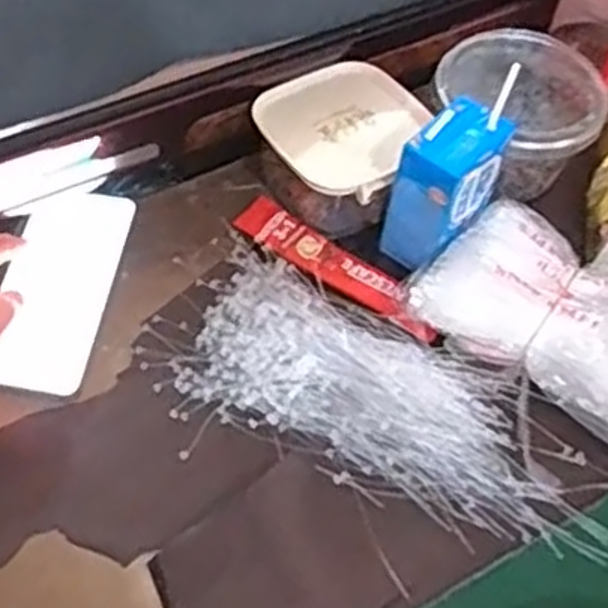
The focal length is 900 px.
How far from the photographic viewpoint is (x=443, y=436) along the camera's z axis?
0.556 m

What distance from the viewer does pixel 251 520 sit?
1.670 ft

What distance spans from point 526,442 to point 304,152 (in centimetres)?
22.5

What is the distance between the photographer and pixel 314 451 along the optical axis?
54.9 cm

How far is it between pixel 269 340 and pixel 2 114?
0.723 ft

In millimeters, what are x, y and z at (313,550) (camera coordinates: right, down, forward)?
(2, 130, 513)

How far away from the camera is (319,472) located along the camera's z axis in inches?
21.29

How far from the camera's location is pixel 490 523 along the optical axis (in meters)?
0.542

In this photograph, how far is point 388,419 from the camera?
0.558 meters

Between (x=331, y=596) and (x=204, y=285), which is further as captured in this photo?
(x=204, y=285)

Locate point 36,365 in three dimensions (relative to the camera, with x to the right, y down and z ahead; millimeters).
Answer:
(-166, 38, 550)

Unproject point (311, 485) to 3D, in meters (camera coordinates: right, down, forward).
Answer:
(0.002, 0.100, 0.534)

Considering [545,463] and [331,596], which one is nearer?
[331,596]

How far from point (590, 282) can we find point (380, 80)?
0.650ft

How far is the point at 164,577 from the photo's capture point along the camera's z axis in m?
0.494

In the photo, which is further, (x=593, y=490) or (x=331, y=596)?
(x=593, y=490)

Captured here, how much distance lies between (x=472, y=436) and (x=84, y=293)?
25.4 centimetres

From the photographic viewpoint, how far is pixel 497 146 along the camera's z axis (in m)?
0.572

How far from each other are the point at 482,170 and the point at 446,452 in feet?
0.575

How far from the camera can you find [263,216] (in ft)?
2.094

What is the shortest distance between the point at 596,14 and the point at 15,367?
497 mm
